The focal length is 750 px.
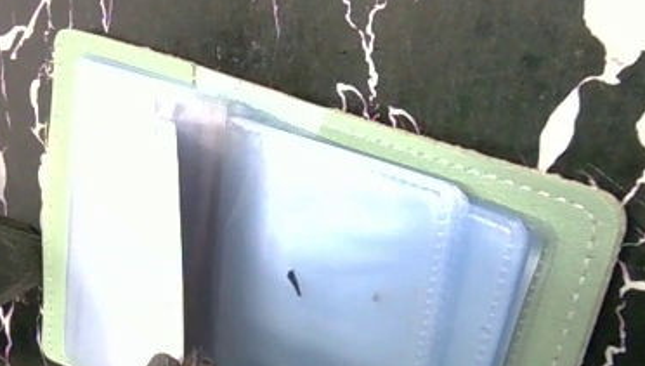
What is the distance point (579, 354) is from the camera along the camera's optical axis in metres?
0.12

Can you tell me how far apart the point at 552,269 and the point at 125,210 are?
0.370 ft

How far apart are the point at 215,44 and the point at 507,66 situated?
0.235ft

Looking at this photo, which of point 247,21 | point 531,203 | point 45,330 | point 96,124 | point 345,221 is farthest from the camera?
point 45,330

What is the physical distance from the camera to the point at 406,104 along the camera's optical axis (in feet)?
0.47

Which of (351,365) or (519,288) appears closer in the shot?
(519,288)

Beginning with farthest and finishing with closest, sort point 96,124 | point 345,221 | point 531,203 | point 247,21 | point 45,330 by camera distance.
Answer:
point 45,330 > point 96,124 > point 247,21 > point 345,221 > point 531,203

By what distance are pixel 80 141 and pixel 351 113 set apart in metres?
0.09

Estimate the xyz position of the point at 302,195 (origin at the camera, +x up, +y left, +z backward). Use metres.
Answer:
(-0.003, 0.004, -0.150)

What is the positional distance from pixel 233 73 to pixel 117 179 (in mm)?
47

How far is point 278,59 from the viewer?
0.531ft

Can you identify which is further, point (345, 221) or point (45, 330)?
point (45, 330)

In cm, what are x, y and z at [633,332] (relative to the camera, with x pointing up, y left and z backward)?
(-2.3, -4.7, -11.9)

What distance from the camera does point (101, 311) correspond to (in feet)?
0.68

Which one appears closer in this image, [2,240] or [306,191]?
[306,191]

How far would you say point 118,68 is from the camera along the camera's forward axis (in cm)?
19.3

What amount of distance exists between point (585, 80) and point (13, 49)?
186 millimetres

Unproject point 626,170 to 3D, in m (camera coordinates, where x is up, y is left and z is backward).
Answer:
(0.001, -0.044, -0.117)

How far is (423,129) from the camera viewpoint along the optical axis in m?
0.14

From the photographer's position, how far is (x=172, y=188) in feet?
0.58

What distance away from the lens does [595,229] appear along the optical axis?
0.12m

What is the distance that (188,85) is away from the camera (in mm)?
180
